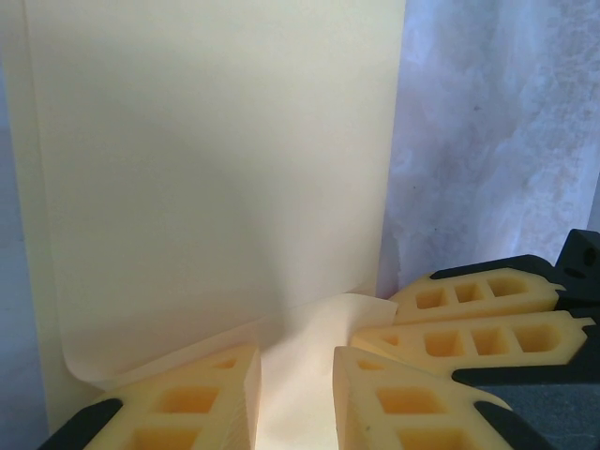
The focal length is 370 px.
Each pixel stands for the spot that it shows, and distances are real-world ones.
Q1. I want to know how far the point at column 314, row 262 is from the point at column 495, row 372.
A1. 51 mm

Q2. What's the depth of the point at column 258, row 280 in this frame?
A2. 92 mm

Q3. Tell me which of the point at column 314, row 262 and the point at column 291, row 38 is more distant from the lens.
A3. The point at column 314, row 262

